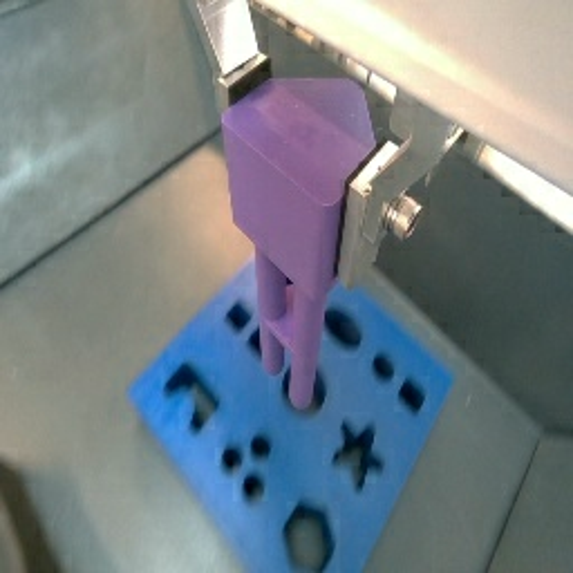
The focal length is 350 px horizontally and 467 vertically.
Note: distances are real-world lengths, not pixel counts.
**Question:** Work out how far the point at <265, 437> is from the point at <339, 536>.
**Answer:** Estimated: 0.085m.

**Question:** please estimate depth for the point at <265, 437>
**Answer:** Maybe 0.314m.

**Question:** Judging by depth only, is the point at <16, 473> nearer to the viewer than the point at <339, 536>?
**Answer:** No.

**Question:** What's the distance to the point at <124, 549> from the camera position?
**Answer:** Roughly 0.314m from the viewpoint.

